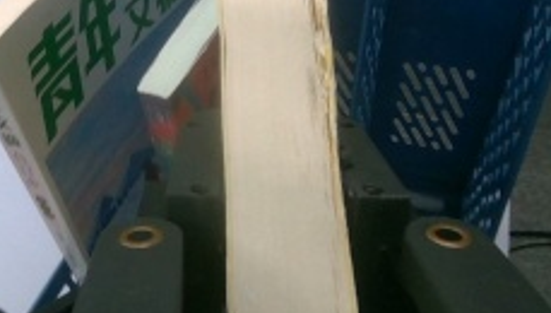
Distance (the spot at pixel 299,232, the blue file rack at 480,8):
30.5 cm
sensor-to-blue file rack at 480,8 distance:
33.3 cm
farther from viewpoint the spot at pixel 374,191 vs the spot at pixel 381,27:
the spot at pixel 381,27
